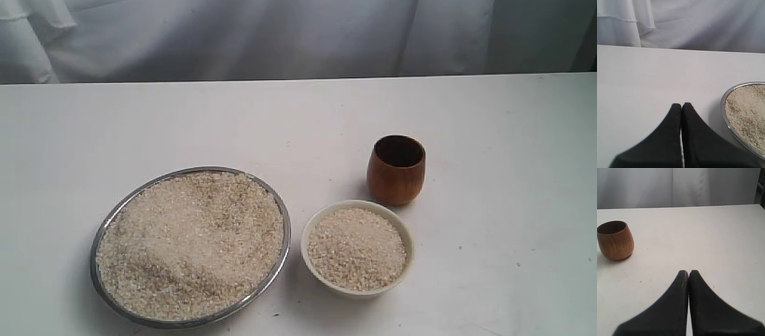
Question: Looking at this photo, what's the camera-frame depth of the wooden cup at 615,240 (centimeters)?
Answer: 38.8 centimeters

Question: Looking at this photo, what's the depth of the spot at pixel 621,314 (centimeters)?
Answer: 31.0 centimeters

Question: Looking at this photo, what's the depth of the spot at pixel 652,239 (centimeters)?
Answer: 49.6 centimeters

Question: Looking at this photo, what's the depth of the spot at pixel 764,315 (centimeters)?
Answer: 30.2 centimeters

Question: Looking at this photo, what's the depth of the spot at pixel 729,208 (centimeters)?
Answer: 66.1 centimeters

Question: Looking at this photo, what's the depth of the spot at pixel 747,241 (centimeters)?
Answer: 48.0 centimeters

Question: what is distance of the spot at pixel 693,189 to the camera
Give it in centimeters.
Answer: 81.1 centimeters

